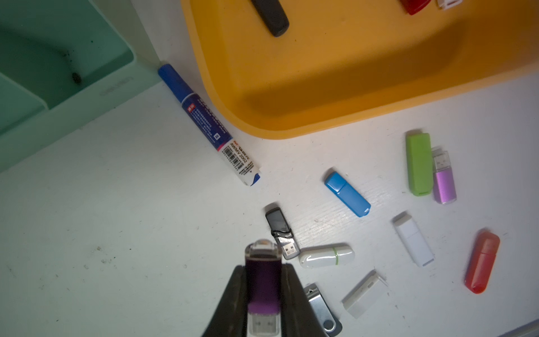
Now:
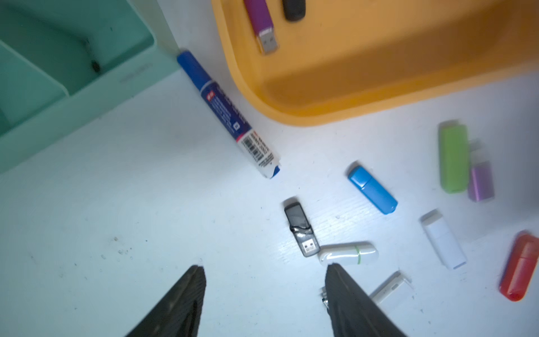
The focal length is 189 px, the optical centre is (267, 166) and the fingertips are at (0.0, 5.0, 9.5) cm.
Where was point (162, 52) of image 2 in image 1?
[142, 66]
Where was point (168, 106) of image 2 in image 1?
[150, 117]
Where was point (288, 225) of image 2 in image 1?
[269, 229]
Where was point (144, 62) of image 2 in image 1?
[124, 76]
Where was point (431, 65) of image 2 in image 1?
[397, 79]
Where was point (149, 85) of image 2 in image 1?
[131, 97]
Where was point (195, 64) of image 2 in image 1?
[176, 77]
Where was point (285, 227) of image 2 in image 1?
[266, 232]
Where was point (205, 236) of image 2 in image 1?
[189, 243]
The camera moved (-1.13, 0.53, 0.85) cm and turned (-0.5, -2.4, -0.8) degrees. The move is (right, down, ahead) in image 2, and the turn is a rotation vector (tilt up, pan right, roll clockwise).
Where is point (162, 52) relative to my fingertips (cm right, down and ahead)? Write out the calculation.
Same point in image 1: (142, 66)
Lens distortion: small
With the camera's turn undone = (142, 66) rotated by (0.5, 2.4, 0.8) degrees = (154, 65)
Parallax in y = 65 - 52 = 13 px
Pixels from centre = 65 - 166 = -101 px
Depth = (focal length · move down - pixels from centre · move ahead) / parallax = (189 · 0.53 - (-101) · 0.85) / 13 = (100.17 - (-85.85)) / 13 = 186.02 / 13 = 14.3 cm
Right of the camera ≈ -8.0 cm
Down from the camera ≈ -8.1 cm
From the fingertips = (right, down, depth) - fingertips = (-8.0, -8.1, 14.3) - (0.0, 5.0, 9.5) = (-8.0, -13.1, 4.8) cm
Between the fingers? no
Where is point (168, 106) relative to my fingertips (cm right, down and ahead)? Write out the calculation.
Same point in image 1: (150, 117)
Lens distortion: small
With the camera's turn undone = (150, 117) rotated by (0.5, 2.4, 0.8) degrees = (161, 115)
Parallax in y = 115 - 106 = 9 px, too small to triangulate
Estimated depth ≈ 18.3 cm
Right of the camera ≈ -9.6 cm
Down from the camera ≈ -5.5 cm
From the fingertips = (right, down, depth) - fingertips = (-9.6, -5.5, 18.3) - (0.0, 5.0, 9.5) = (-9.6, -10.5, 8.8) cm
Between the fingers? no
